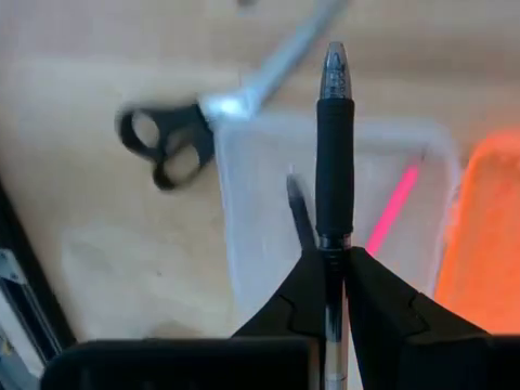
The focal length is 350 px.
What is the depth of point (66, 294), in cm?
43.1
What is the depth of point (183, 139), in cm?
24.4
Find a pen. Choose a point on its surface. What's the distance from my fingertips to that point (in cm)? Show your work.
Where the fingertips would meet: pixel (331, 260), depth ≈ 11.0 cm
Pen: pixel (335, 103), depth ≈ 9.5 cm
Forward = object depth - fingertip depth = 9.5 - 11.0 = -1.5 cm
Right of the fingertips ≈ 0.0 cm
Down from the fingertips ≈ -4.5 cm
Distance = sqrt(forward^2 + right^2 + down^2) = sqrt((-1.5)^2 + 0.0^2 + (-4.5)^2) = 4.7 cm
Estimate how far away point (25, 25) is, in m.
0.25
